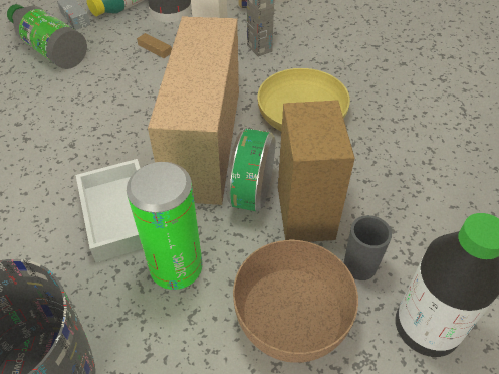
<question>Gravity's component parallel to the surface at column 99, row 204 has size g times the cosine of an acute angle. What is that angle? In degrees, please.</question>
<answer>90°</answer>
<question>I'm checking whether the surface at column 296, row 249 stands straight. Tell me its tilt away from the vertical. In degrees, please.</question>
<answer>6°</answer>
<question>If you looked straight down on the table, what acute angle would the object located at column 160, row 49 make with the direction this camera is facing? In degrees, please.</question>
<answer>52°</answer>
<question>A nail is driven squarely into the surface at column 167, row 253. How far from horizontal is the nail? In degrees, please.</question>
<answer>0°</answer>
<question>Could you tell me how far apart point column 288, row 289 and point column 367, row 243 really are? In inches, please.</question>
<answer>4 inches</answer>
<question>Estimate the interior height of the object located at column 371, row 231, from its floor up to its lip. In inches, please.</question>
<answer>2 inches</answer>
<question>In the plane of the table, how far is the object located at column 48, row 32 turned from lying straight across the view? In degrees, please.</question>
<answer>42°</answer>
